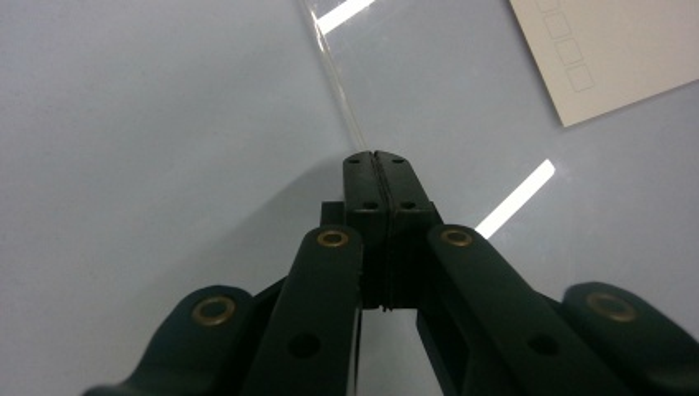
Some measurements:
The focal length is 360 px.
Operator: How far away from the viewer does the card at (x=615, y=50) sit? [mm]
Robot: roughly 132 millimetres
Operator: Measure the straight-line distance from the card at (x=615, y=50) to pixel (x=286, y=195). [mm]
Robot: roughly 133 millimetres
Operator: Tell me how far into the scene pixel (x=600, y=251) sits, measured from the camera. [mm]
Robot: roughly 119 millimetres
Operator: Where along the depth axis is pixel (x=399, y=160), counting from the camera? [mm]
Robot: roughly 95 millimetres
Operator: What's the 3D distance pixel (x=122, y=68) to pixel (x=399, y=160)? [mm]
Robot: roughly 83 millimetres
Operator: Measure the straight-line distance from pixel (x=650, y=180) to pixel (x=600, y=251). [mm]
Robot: roughly 34 millimetres
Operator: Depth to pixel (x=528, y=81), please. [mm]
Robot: roughly 124 millimetres
